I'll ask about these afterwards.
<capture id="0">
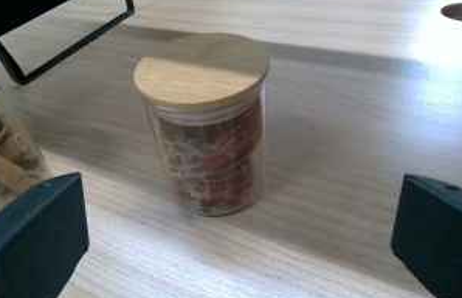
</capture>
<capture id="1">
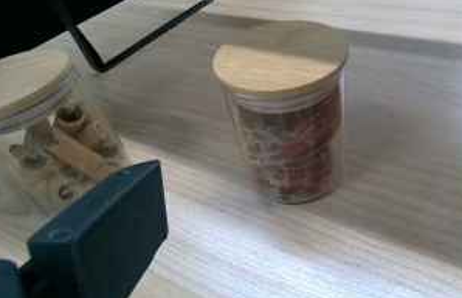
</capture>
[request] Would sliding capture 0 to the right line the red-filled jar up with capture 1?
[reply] Yes
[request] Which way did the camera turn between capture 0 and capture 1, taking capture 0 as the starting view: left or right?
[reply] Left
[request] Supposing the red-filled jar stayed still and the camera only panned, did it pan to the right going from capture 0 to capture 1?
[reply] No
